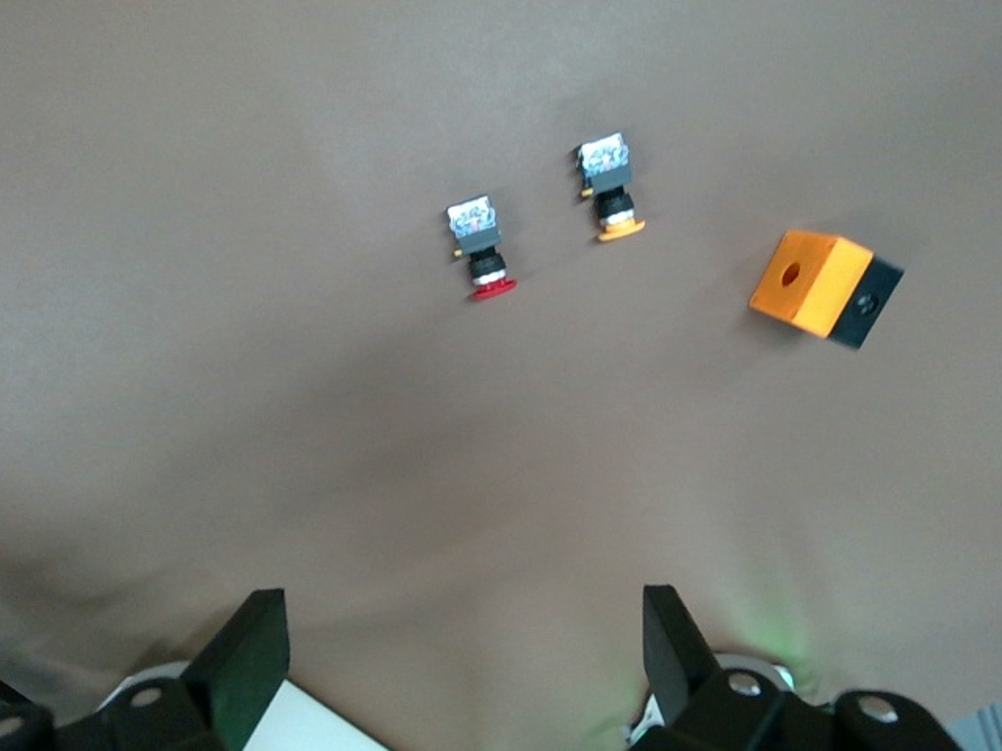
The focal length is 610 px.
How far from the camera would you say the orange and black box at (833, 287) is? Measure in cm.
46.4
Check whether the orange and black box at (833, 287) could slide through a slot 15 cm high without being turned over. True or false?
true
